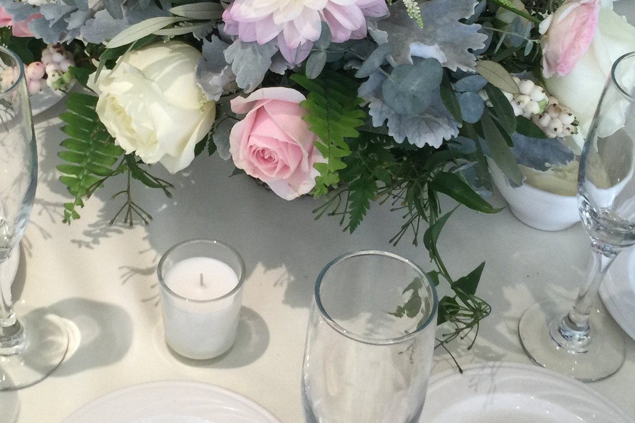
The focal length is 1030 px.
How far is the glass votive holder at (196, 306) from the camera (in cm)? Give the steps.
Opposite edges: (201, 238), (201, 360)
Real size ≈ 9.6 cm
Apparent size = 360 - 238 = 122 px
Distance from the camera = focal length × real size / apparent size = 1030 × 9.6 / 122 = 81.0 cm
